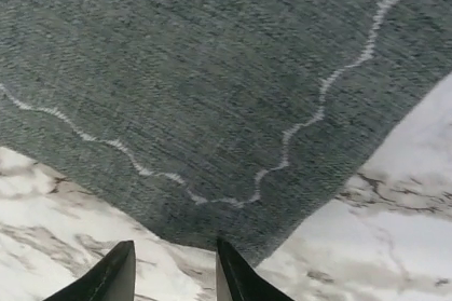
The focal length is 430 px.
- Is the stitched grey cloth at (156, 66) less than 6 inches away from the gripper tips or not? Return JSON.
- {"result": true}
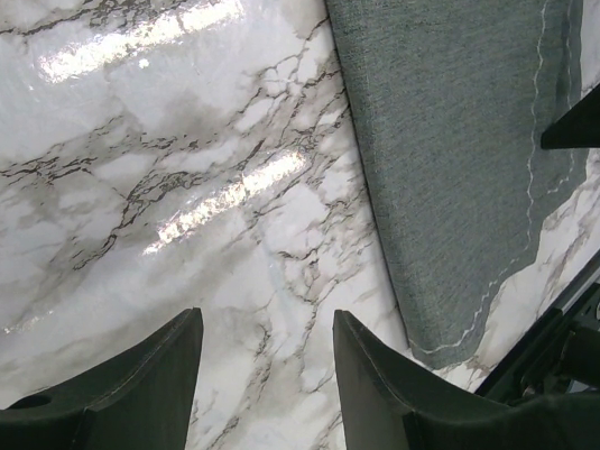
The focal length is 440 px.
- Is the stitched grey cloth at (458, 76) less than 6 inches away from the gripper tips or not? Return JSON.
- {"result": false}
